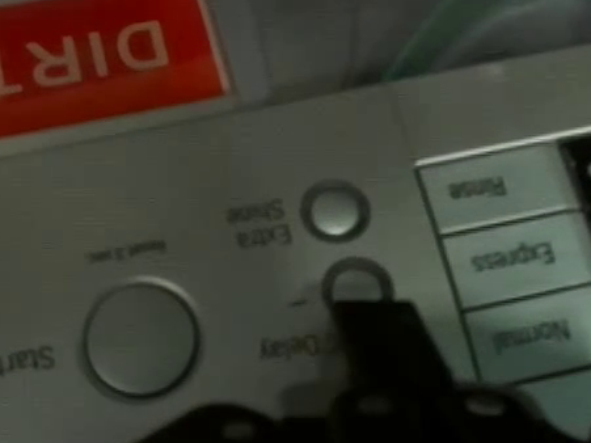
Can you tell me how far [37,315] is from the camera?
0.571 ft

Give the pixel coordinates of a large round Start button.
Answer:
[143,336]

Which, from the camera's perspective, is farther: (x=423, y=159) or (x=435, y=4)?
(x=435, y=4)

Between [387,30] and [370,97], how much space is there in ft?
0.096

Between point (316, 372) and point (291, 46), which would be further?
point (291, 46)

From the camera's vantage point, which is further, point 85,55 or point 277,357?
point 85,55

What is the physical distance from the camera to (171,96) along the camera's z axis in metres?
0.204

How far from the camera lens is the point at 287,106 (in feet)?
0.644

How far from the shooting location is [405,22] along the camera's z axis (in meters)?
0.223

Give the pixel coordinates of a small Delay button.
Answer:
(358,283)

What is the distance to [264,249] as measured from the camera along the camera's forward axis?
0.600 ft

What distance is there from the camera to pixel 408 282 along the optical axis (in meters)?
0.183

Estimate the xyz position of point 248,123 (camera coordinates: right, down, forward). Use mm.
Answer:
(-10, -20, 194)

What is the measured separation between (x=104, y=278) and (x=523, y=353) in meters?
0.079

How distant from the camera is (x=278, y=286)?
180mm

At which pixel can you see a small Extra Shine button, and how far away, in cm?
[336, 212], 18.7 cm

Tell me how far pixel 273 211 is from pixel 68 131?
1.80 inches

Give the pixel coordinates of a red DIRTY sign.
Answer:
[43, 63]

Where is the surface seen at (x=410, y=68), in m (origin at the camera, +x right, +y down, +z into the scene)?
(0.025, -0.033, 0.216)

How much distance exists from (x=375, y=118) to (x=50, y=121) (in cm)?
6.7

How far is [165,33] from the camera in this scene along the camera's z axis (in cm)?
21.2
